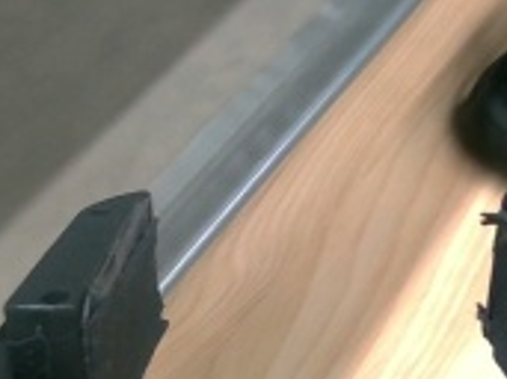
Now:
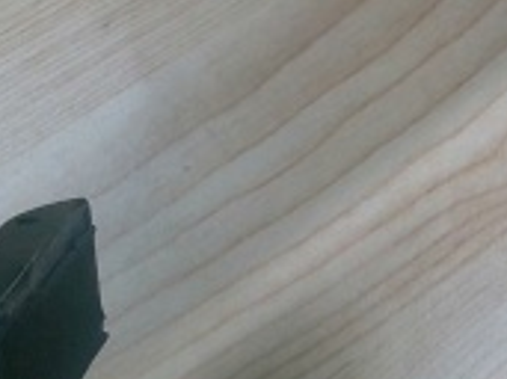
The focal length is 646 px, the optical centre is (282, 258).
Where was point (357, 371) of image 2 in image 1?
out of view
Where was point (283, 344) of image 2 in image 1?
out of view
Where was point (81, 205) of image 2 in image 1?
on the gripper
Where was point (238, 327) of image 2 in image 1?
out of view
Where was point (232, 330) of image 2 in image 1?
out of view
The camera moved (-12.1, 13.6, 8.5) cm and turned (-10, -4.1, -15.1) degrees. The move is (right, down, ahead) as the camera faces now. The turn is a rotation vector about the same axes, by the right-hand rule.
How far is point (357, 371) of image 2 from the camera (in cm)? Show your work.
Same point in image 1: out of view, so can't triangulate
Depth by eye: about 14.7 cm
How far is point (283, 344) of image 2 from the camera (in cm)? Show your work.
Same point in image 1: out of view, so can't triangulate
Depth by eye: about 14.7 cm
